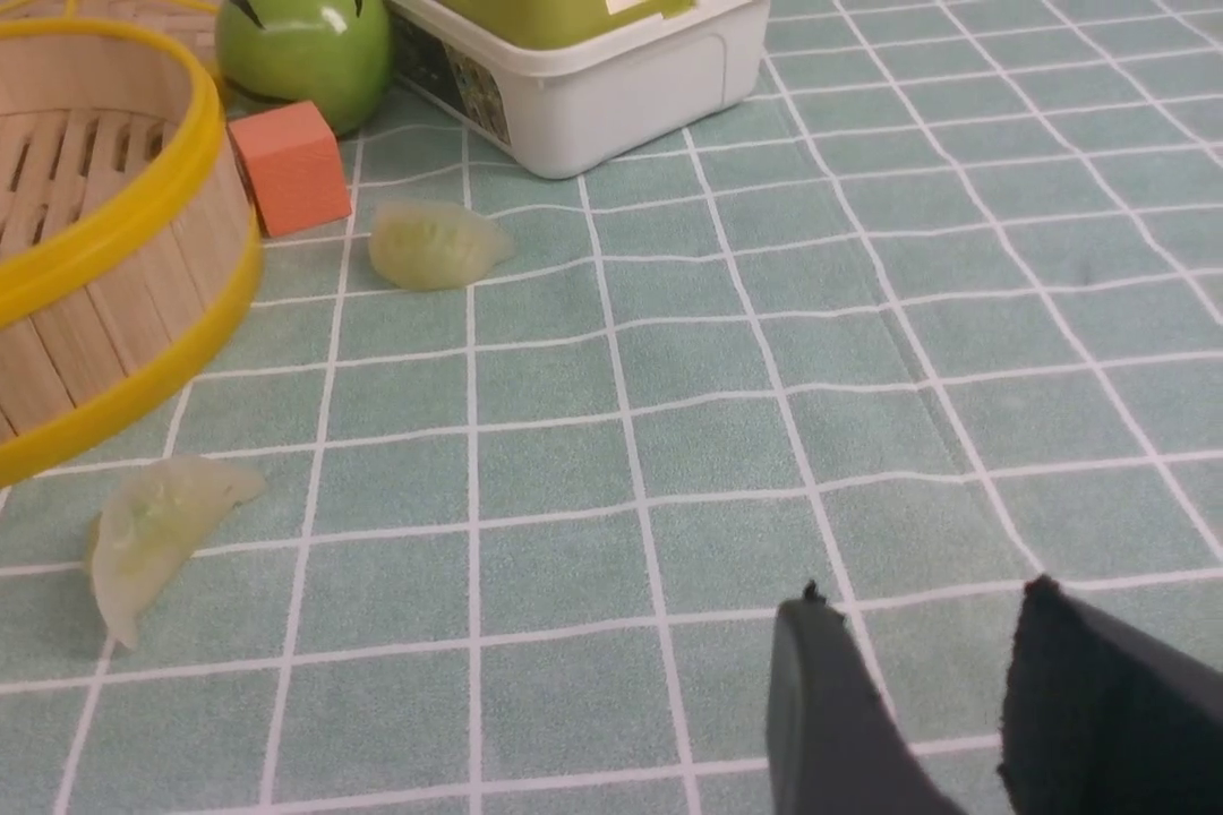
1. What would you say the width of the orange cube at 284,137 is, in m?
0.036 m
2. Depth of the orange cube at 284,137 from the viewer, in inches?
15.6 in
